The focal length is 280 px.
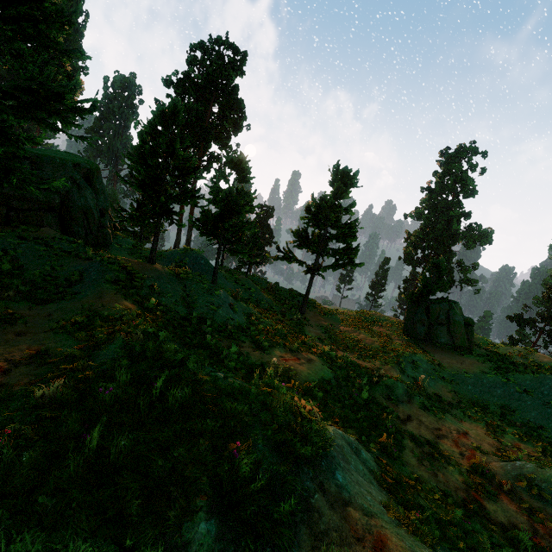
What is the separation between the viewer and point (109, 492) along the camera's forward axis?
103 inches

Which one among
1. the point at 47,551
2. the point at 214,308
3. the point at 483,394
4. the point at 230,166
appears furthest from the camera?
the point at 483,394

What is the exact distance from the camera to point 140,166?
1022 centimetres

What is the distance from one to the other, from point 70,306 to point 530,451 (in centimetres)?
1801

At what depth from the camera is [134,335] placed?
5332mm

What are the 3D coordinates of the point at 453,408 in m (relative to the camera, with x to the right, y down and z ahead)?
(8.89, 6.64, 13.84)

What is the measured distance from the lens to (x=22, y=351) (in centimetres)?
555

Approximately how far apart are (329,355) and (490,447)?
685 cm

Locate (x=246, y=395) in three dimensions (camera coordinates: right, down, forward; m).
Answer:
(-0.45, 1.81, 4.18)

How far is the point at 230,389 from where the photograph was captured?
165 inches

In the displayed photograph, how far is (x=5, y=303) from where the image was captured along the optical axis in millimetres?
7703

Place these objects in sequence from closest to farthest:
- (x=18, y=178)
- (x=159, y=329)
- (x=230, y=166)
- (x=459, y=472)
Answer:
(x=18, y=178)
(x=159, y=329)
(x=459, y=472)
(x=230, y=166)

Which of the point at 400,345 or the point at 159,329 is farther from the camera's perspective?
the point at 400,345

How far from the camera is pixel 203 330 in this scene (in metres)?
9.55

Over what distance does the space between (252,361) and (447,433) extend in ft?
26.6

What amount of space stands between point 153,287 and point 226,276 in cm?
909

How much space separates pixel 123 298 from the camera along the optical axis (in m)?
8.61

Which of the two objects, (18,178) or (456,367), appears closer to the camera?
(18,178)

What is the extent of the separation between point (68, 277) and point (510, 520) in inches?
569

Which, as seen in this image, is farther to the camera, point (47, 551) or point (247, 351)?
point (247, 351)

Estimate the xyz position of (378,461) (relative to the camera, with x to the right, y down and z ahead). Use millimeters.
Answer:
(2397, 4359, 6473)

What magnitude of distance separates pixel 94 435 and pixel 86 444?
0.14 m

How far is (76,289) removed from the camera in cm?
912
